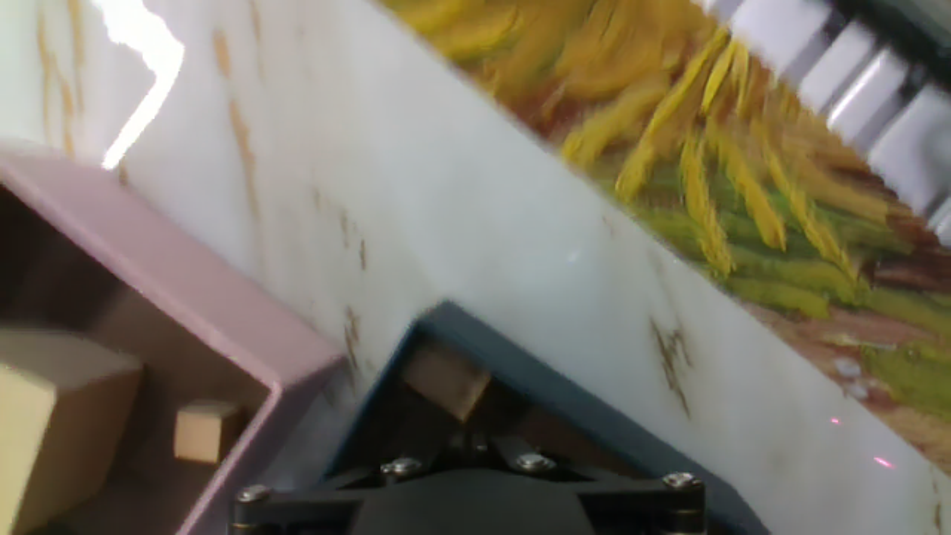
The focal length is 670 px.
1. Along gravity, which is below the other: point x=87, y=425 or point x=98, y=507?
point x=98, y=507
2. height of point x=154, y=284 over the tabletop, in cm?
approximately 6.7 cm
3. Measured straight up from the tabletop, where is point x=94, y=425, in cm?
approximately 2.6 cm
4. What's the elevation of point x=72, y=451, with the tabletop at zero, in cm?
approximately 3.6 cm
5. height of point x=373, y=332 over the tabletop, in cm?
approximately 0.0 cm
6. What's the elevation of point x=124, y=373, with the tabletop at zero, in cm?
approximately 1.6 cm
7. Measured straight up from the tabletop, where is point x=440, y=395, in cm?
approximately 2.1 cm
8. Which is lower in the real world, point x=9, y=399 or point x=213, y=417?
point x=213, y=417
